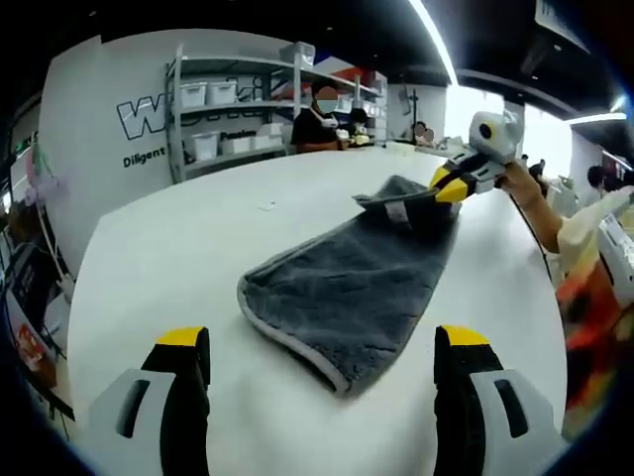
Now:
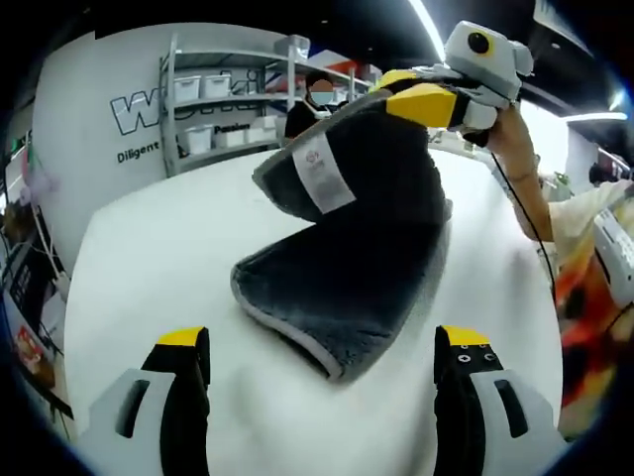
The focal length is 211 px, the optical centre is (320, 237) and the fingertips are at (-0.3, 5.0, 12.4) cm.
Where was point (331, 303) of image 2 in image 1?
[339, 318]
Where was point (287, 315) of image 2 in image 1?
[294, 330]
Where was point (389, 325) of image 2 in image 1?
[396, 339]
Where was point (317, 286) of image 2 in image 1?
[325, 299]
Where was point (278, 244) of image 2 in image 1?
[287, 257]
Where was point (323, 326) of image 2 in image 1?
[331, 342]
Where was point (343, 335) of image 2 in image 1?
[350, 350]
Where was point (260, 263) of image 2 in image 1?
[267, 275]
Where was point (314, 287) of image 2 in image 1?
[322, 301]
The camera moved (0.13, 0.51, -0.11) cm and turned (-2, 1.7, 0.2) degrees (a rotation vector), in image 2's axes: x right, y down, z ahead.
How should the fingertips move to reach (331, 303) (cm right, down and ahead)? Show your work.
Same point in image 1: (339, 318)
Lens distortion: small
With the camera's turn undone = (339, 318) rotated by (2, -1.7, -0.2) degrees = (333, 309)
Disparity in y = 309 − 303 = 6 px, too small to triangulate
Depth by eye ≈ 16.5 cm
Right of the camera ≈ 0.9 cm
Down from the camera ≈ 5.4 cm
From the fingertips = (right, down, depth) − fingertips = (0.9, 5.4, 16.5) − (-0.3, 5.0, 12.4) = (1.2, 0.4, 4.1) cm
Between the fingers? no
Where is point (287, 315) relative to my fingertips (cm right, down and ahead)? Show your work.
Same point in image 1: (294, 330)
Lens distortion: small
With the camera's turn undone = (294, 330) rotated by (2, -1.7, -0.2) degrees = (288, 322)
Disparity in y = 322 − 315 = 7 px, too small to triangulate
Depth by eye ≈ 15.0 cm
Right of the camera ≈ -2.5 cm
Down from the camera ≈ 5.9 cm
From the fingertips = (right, down, depth) − fingertips = (-2.5, 5.9, 15.0) − (-0.3, 5.0, 12.4) = (-2.2, 0.9, 2.6) cm
Between the fingers? no
